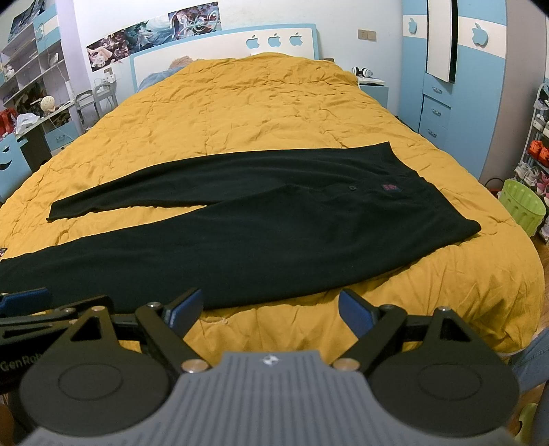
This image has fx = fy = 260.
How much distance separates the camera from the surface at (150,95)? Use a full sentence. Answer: The camera sees the surface at (150,95) at a depth of 128 centimetres.
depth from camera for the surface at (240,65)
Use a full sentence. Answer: The depth of the surface at (240,65) is 143 centimetres.
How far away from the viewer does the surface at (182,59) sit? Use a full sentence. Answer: From the viewpoint of this photo, the surface at (182,59) is 166 centimetres away.
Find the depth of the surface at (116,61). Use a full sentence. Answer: The z-distance from the camera to the surface at (116,61) is 161 centimetres.
